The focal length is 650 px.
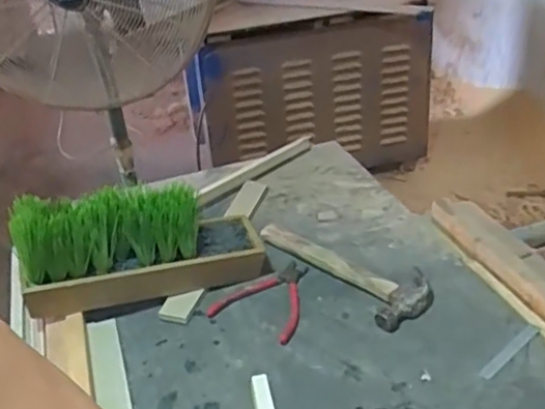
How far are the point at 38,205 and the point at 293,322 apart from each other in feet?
1.09

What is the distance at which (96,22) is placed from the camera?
1.29 metres

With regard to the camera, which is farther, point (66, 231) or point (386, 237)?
point (386, 237)

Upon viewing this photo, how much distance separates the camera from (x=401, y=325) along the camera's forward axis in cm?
77.2

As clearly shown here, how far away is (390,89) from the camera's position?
2.67m

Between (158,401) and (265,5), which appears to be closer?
(158,401)

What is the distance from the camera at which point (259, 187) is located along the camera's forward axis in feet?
3.63

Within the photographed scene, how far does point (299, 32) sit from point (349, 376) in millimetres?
1929

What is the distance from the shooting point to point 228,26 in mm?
2565

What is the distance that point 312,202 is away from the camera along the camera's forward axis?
1068 millimetres

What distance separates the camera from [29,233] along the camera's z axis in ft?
2.39

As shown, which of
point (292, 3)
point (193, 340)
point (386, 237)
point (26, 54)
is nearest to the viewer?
point (193, 340)

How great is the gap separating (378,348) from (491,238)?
0.27 meters

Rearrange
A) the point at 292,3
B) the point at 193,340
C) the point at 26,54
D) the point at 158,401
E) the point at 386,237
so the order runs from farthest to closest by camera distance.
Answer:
the point at 292,3, the point at 26,54, the point at 386,237, the point at 193,340, the point at 158,401

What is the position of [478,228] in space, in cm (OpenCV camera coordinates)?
(28.9, 3.3, 92.5)

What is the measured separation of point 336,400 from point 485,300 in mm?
249

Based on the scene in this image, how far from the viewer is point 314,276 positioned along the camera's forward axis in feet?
2.87

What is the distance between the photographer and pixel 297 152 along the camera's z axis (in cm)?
119.6

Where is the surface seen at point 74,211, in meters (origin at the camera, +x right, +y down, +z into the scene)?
(-0.226, 0.008, 0.735)

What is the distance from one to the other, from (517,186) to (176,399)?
7.336ft

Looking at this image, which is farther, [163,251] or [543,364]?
[163,251]

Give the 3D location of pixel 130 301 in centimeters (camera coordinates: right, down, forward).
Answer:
(-18.2, 12.4, 82.7)

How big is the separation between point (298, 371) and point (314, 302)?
10.2 cm
